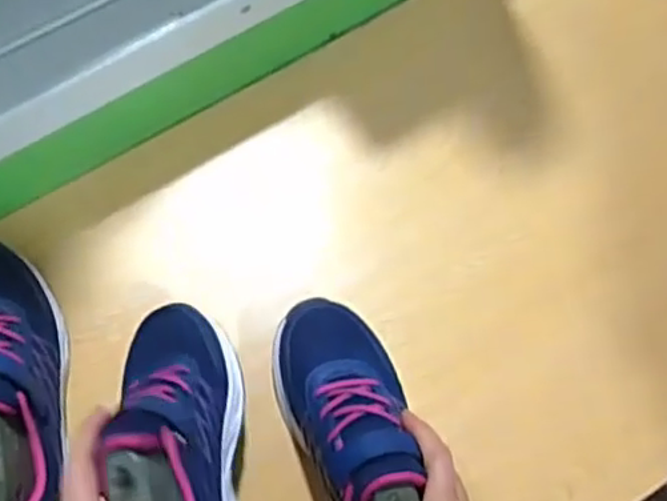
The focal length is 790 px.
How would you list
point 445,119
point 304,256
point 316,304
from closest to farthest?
point 316,304 < point 304,256 < point 445,119

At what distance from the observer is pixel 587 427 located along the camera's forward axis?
67.5cm

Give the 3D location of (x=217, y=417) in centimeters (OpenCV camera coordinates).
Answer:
(-8.1, 11.7, 54.8)

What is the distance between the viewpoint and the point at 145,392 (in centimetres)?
52.2

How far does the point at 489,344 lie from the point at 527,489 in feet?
0.410

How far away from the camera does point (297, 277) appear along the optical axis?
671mm

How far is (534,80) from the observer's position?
2.546 ft

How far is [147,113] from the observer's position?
0.720 m

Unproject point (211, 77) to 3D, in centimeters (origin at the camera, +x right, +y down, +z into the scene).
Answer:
(-11.3, -15.8, 72.8)

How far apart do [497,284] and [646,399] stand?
0.152 meters

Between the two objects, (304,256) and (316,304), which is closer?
(316,304)

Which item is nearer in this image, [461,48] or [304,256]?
[304,256]

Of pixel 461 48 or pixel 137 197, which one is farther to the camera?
pixel 461 48

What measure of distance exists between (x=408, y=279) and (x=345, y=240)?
65mm

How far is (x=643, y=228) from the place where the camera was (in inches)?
29.53

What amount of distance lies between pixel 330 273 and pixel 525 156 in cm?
21.8

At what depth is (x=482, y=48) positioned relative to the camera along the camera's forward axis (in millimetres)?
783

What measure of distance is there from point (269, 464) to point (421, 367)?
15.5 cm

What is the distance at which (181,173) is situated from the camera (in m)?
0.705

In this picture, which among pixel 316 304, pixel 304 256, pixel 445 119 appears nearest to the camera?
pixel 316 304

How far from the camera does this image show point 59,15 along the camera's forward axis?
61.1cm

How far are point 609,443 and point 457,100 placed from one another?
1.082 feet

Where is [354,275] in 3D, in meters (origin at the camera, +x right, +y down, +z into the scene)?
(0.017, 0.022, 0.691)
